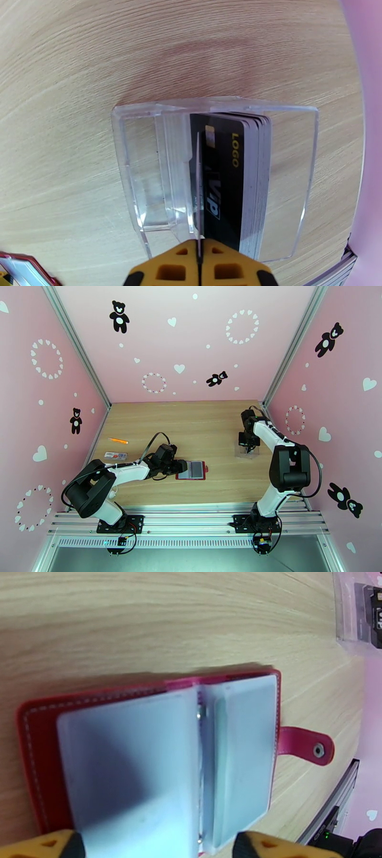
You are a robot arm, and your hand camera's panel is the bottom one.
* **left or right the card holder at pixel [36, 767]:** Left
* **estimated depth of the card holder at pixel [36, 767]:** 3 in
